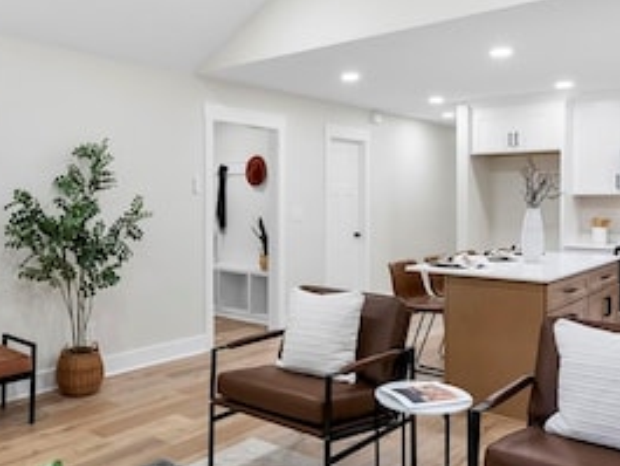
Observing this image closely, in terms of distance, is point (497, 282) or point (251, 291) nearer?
point (497, 282)

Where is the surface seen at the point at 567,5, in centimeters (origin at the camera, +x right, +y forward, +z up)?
(135, 343, 121)

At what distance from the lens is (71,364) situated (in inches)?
164

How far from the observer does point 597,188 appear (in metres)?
6.11

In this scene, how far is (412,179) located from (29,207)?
503 cm

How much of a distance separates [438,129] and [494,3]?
4.99m

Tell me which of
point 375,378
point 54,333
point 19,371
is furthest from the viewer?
point 54,333

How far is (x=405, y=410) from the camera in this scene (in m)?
2.37

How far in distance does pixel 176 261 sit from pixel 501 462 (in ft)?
11.6

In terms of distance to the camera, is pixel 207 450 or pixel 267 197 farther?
pixel 267 197

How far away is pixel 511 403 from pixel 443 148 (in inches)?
200

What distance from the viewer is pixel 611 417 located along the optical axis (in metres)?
2.24

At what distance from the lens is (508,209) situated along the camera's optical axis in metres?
7.62

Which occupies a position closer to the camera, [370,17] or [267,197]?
[370,17]

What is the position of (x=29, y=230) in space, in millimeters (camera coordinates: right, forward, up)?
(-1851, 4017, 20)

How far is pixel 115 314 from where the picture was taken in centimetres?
478

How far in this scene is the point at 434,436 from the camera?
3670 mm

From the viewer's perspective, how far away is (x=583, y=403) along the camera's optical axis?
90.5 inches

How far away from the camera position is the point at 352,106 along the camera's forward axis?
22.7 feet

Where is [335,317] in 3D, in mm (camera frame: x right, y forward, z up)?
(112, 3096, -403)

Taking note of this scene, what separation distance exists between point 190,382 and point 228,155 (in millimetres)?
3176

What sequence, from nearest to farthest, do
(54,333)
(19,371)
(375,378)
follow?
1. (375,378)
2. (19,371)
3. (54,333)

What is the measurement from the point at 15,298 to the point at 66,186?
2.73 feet
